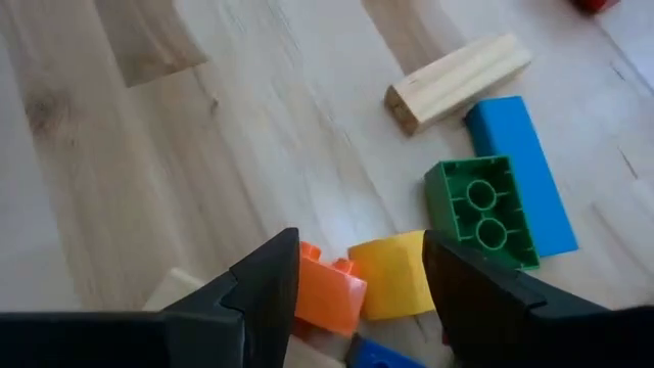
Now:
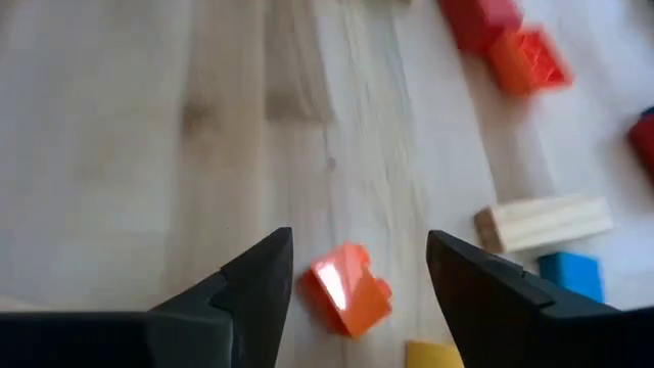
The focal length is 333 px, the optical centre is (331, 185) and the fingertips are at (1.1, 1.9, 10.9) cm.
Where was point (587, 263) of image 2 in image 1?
[511, 102]
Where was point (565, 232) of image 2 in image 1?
[481, 81]
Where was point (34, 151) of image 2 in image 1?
out of view
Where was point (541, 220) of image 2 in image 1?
[451, 77]
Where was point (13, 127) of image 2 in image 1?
out of view
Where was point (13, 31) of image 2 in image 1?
out of view
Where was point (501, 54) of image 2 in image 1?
out of view
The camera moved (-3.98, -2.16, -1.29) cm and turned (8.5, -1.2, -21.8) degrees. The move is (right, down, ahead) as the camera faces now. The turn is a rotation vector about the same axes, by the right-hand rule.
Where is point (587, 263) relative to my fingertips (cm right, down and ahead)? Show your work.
Same point in image 1: (511, 102)
Lens distortion: small
Corrected for the turn = (511, 102) rotated by (-8.5, 1.2, 21.8) degrees = (527, 225)
Disparity in x = 527 − 587 = -60 px
Pixels from centre = 527 − 331 = 196 px
Depth = (focal length × move right − pixels from centre × move ahead) / disparity = (333 × (-3.98) − 196 × (-1.29)) / (-60) = (-1325.34 − (-252.84)) / (-60) = -1072.5 / (-60) = 17.9 cm
Right of the camera ≈ 13.9 cm
Down from the camera ≈ 4.3 cm
From the fingertips = (right, down, depth) − fingertips = (13.9, 4.3, 17.9) − (1.1, 1.9, 10.9) = (12.8, 2.4, 7.0) cm
Between the fingers? no
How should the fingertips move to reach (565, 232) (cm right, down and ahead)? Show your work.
Same point in image 1: (481, 81)
Lens distortion: small
Corrected for the turn = (481, 81) rotated by (-8.5, 1.2, 21.8) degrees = (504, 194)
Disparity in x = 504 − 565 = -61 px
Pixels from centre = 504 − 331 = 173 px
Depth = (focal length × move right − pixels from centre × move ahead) / disparity = (333 × (-3.98) − 173 × (-1.29)) / (-61) = (-1325.34 − (-223.17)) / (-61) = -1102.17 / (-61) = 18.1 cm
Right of the camera ≈ 12.9 cm
Down from the camera ≈ 2.6 cm
From the fingertips = (right, down, depth) − fingertips = (12.9, 2.6, 18.1) − (1.1, 1.9, 10.9) = (11.8, 0.7, 7.2) cm
Between the fingers? no
